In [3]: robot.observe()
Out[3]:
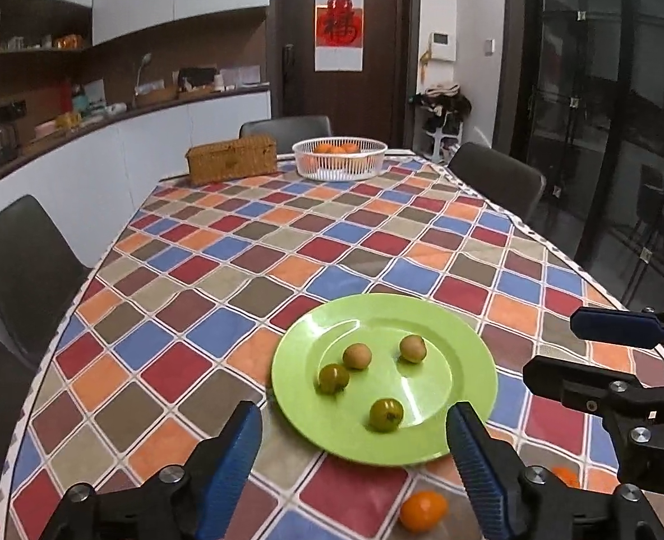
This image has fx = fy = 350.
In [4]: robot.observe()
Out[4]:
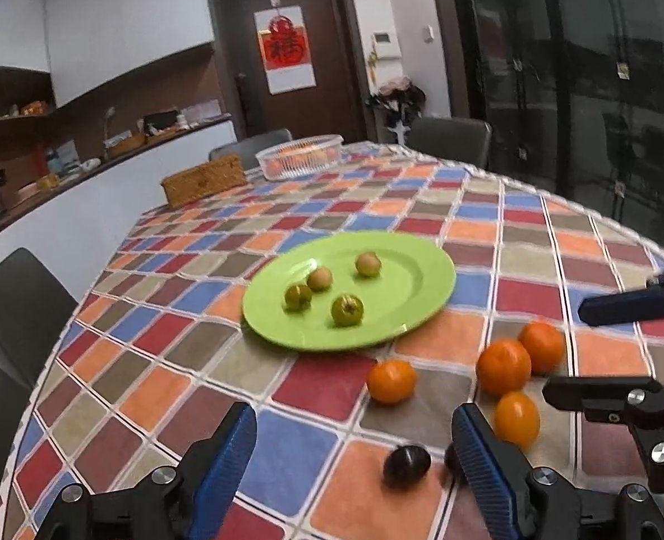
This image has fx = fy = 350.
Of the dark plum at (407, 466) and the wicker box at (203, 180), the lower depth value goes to the dark plum.
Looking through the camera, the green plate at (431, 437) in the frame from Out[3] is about 25 cm away.
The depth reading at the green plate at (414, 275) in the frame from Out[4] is 36 cm.
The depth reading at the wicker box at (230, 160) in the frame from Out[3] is 91 cm.
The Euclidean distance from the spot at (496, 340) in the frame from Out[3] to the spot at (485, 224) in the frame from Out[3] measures 36 cm.
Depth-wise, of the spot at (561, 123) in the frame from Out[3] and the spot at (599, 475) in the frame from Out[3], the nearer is the spot at (599, 475) in the frame from Out[3].
